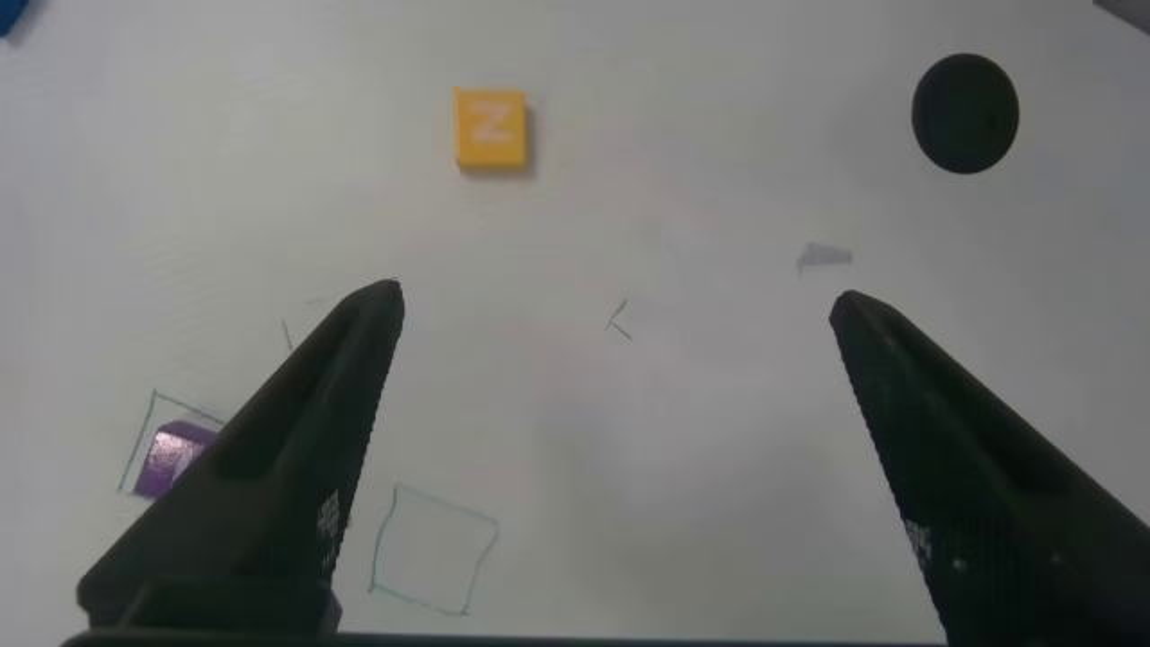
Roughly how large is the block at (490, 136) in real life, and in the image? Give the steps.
Actual size ≈ 3.2 cm
Edges: (490, 90), (490, 168)
Apparent size = 168 - 90 = 78 px
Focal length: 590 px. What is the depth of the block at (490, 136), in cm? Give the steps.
Distance from the camera = focal length · actual size / apparent size = 590 · 3.2 / 78 = 24.2 cm
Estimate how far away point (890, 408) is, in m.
0.103
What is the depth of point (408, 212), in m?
0.257
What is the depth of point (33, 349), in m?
0.240
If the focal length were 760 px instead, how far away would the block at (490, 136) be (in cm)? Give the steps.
Distance from the camera = focal length · actual size / apparent size = 760 · 3.2 / 78 = 31.2 cm
